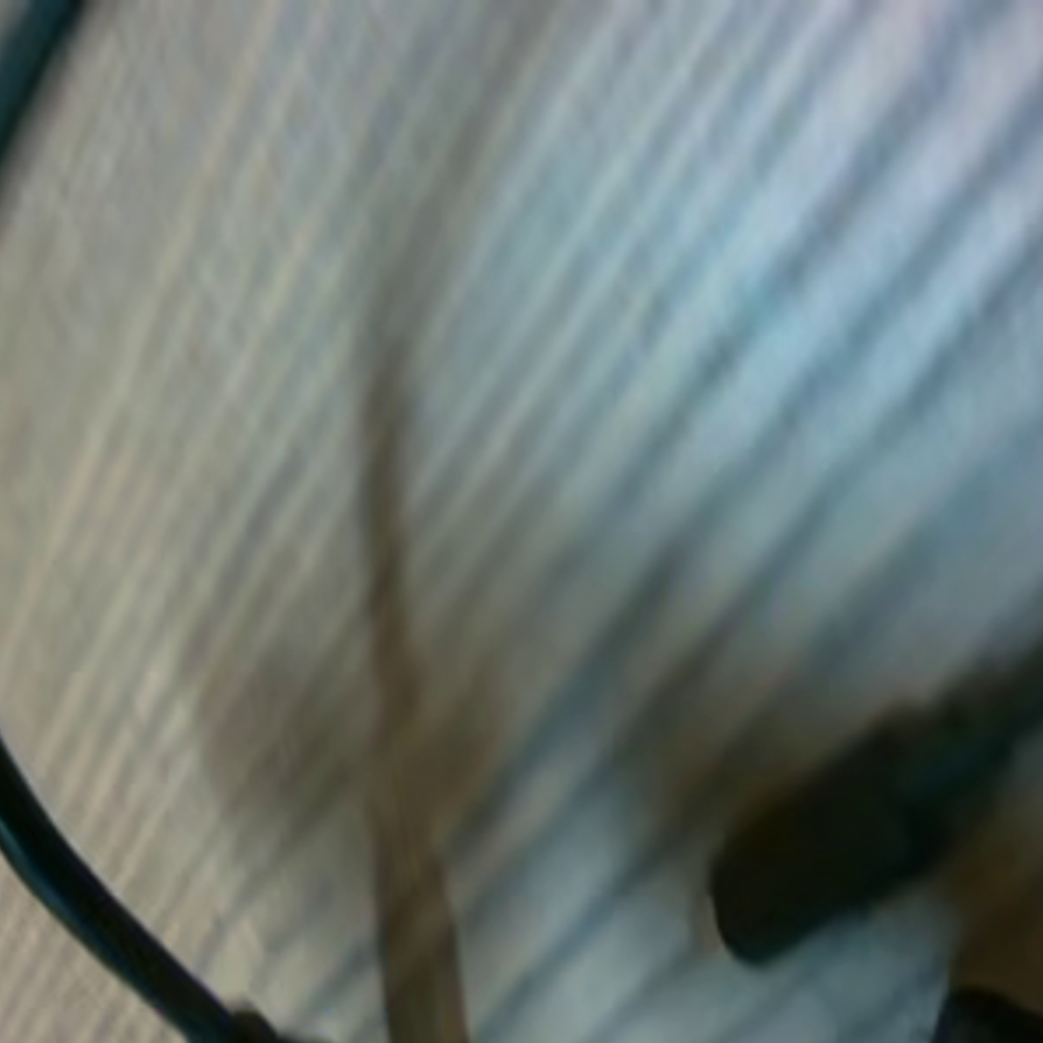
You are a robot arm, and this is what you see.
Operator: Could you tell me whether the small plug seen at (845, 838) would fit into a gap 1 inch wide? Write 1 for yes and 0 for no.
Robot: 1
